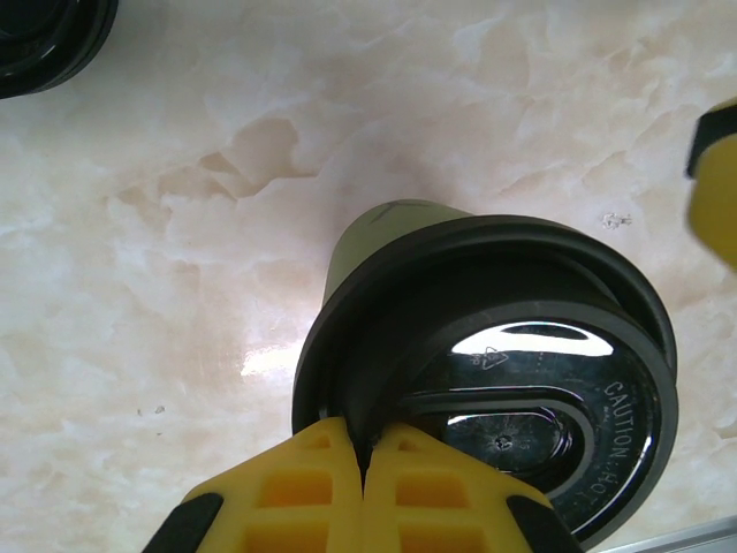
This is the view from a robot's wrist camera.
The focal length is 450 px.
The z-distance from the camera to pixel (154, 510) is 9 in.
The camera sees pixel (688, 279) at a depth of 9 in.
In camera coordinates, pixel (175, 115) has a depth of 7 in.
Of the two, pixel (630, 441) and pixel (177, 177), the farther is pixel (177, 177).
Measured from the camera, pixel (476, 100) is 7 in away.
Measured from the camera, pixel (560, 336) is 3 in away.
